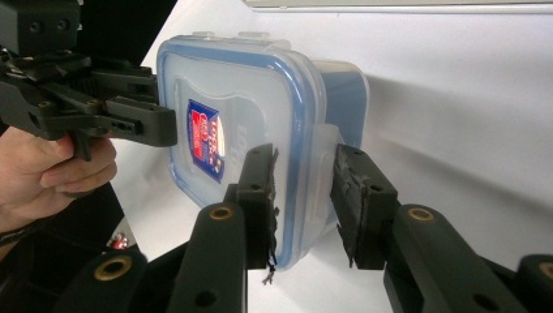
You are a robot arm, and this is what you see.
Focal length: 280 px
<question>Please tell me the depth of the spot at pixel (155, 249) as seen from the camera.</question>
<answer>Roughly 25.3 centimeters from the viewpoint.</answer>
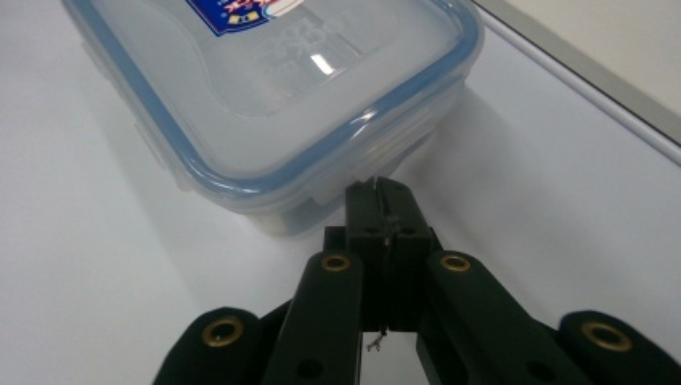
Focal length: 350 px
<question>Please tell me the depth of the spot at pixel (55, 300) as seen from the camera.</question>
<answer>Roughly 11.9 centimeters from the viewpoint.</answer>
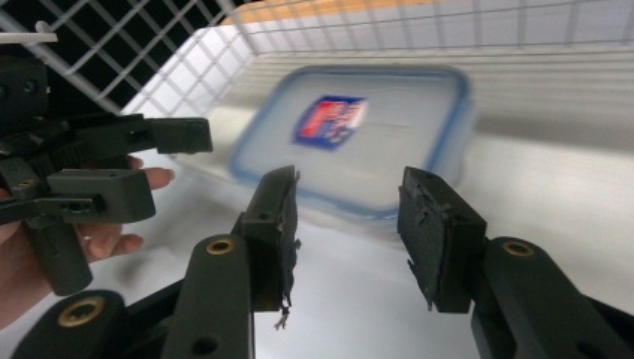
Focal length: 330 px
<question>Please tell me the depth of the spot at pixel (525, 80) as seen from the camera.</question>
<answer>Roughly 20.0 centimeters from the viewpoint.</answer>
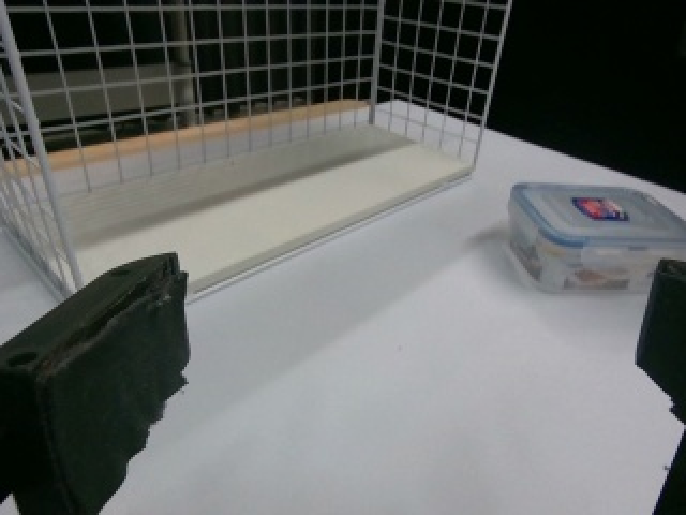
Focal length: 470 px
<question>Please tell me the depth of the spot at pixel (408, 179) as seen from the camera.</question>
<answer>Roughly 45.6 centimeters from the viewpoint.</answer>
